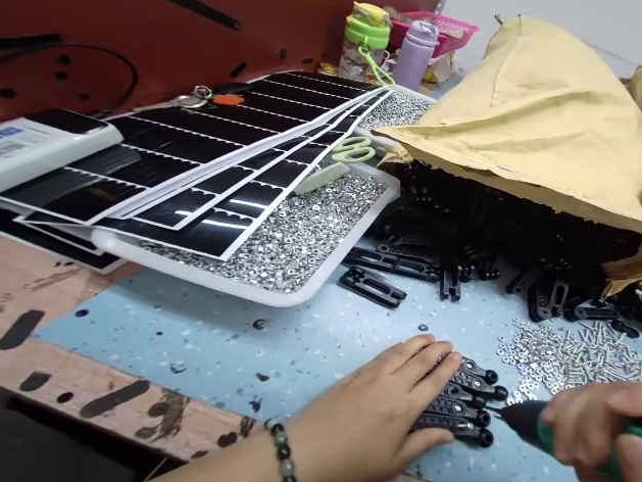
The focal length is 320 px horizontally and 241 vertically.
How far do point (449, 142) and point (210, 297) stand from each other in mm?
303

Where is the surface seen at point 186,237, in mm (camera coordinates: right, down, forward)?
(-107, -7, 343)

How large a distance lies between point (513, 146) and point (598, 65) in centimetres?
32.3

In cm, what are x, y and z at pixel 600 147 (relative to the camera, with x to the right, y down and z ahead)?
(33.0, -15.0, 29.1)

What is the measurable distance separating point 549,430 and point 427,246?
0.888ft

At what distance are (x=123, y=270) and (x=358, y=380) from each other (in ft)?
0.824

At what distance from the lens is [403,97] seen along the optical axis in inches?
22.41

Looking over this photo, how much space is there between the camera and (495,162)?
294 mm

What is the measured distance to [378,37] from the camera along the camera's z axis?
1.858 feet

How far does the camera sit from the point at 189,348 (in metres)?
0.334

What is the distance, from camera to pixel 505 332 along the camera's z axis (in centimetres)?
33.9

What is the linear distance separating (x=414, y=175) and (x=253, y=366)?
0.307 m

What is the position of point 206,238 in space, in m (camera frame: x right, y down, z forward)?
(-0.093, -0.006, 0.347)

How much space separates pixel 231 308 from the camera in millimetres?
359

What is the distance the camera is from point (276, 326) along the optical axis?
344 mm

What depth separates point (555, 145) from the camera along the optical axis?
29.0 centimetres

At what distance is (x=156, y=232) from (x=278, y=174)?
131 millimetres

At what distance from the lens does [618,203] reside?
10.21 inches
